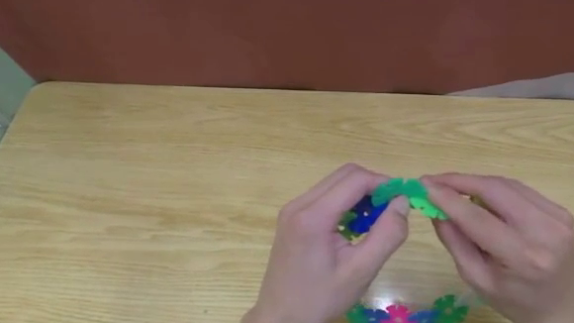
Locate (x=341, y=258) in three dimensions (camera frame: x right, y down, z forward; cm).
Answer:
(3.1, 6.2, 26.1)

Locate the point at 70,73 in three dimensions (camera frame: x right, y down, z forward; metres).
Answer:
(-0.280, -0.125, 0.668)

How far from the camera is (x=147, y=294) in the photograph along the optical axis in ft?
1.62

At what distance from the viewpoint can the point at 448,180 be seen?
27.9cm

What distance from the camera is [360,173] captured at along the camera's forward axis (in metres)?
0.27

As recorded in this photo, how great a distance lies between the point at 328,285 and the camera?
25.4cm

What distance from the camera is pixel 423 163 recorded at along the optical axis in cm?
53.2

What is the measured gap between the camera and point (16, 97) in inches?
26.60

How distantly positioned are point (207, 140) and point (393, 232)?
1.270 feet

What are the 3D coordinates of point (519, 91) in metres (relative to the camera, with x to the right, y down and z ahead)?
(0.291, -0.098, 0.566)

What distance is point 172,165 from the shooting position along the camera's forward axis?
0.59m

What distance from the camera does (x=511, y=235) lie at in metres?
0.24

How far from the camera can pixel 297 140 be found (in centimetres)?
58.2
